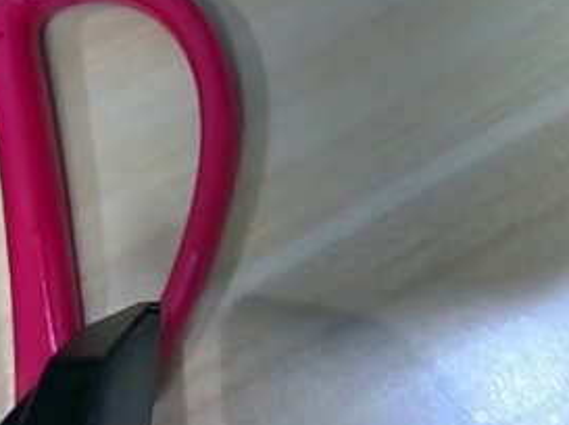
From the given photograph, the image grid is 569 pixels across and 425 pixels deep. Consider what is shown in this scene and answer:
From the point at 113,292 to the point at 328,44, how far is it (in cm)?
6.2

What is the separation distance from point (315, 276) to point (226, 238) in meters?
0.018

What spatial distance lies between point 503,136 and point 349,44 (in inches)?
1.38

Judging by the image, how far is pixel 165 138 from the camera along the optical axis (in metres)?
0.162

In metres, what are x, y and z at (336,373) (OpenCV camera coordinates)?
(0.009, 0.028, 0.143)

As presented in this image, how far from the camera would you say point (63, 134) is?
167mm

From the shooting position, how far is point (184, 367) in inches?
5.89

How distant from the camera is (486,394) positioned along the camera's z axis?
136 millimetres

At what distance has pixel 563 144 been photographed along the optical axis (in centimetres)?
14.6

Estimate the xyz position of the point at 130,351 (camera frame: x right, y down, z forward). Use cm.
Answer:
(-2.1, 1.9, 11.3)

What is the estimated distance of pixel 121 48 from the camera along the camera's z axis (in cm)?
16.9

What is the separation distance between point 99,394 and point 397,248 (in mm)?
67

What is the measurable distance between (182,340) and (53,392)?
2.15 inches

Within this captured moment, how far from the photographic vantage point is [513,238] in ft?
0.469

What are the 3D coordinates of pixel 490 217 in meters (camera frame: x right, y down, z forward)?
(0.037, 0.001, 0.145)

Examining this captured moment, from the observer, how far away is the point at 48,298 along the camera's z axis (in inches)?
5.86

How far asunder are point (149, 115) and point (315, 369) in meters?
0.059

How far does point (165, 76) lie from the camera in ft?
0.544
